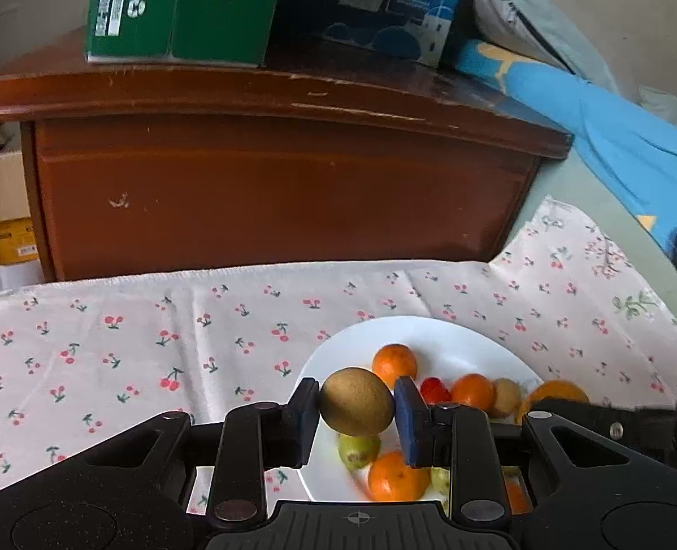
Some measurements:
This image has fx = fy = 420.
The estimated distance from the spot at pixel (558, 429) to the kiwi seen at (357, 402) is 7.1 cm.
The spot at pixel (649, 248) and the spot at pixel (163, 20) are 39.8 cm apart.
From where the picture was taken, the kiwi seen at (357, 402) is about 13.9 cm away.
Of the spot at pixel (163, 20) and the spot at pixel (50, 28), the lower depth value goes to the spot at pixel (163, 20).
In this photo, of the spot at pixel (228, 60) and the spot at pixel (209, 169), the one closer to the camera is the spot at pixel (228, 60).
Measured point to point, the spot at pixel (228, 60) and the spot at pixel (470, 204) are 25.9 cm apart.
The spot at pixel (649, 248) is at a depth of 29.0 cm.
The distance of the spot at pixel (50, 28) from the spot at pixel (209, 169) is about 48.7 cm.
